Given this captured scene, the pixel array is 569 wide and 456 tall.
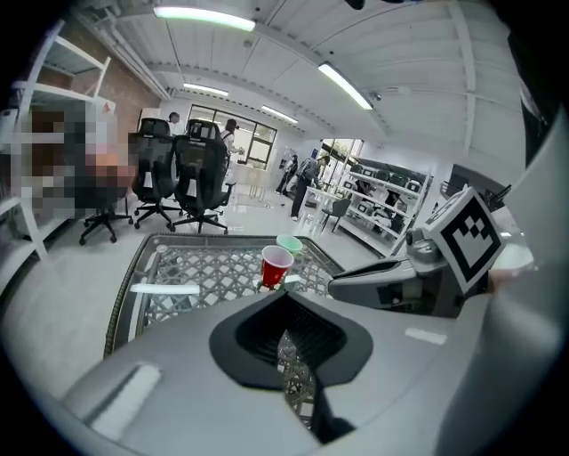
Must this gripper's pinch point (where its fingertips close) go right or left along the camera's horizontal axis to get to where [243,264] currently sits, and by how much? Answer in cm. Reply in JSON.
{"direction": "left", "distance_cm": 12.0}

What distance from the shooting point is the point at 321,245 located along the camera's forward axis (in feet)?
7.143

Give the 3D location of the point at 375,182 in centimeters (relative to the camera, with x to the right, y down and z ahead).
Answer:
(203.4, -94.3, 254.2)

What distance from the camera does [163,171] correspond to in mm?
1050

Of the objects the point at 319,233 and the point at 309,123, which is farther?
the point at 309,123

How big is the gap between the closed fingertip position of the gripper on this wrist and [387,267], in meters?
0.122

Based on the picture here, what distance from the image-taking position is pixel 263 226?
214.8 centimetres

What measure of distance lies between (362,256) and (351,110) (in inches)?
130.77

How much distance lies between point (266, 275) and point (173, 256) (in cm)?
25.1

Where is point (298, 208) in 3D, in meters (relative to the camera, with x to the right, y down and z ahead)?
(0.330, -0.350, 2.876)

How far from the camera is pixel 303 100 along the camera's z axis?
2706 mm

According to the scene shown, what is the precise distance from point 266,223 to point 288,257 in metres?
2.007

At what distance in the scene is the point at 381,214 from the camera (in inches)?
99.05

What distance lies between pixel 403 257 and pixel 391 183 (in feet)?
9.817

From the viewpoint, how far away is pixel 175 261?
11.11 inches

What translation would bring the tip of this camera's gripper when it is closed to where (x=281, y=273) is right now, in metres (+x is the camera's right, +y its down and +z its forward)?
(-0.012, 0.058, 0.187)

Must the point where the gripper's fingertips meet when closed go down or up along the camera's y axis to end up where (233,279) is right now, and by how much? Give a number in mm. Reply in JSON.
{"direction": "down", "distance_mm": 80}

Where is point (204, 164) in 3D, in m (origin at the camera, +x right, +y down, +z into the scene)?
(-0.679, -0.529, 1.019)

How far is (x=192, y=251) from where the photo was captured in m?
0.333

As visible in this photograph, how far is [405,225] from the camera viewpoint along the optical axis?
6.362ft

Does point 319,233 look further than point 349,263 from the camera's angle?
Yes

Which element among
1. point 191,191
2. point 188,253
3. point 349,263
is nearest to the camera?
point 188,253

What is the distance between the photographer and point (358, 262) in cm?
199.2

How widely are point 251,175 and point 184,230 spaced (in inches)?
79.47

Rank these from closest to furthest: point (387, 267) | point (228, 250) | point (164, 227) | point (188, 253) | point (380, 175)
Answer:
1. point (387, 267)
2. point (188, 253)
3. point (228, 250)
4. point (164, 227)
5. point (380, 175)

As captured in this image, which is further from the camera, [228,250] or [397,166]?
[397,166]

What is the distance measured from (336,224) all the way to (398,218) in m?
1.352
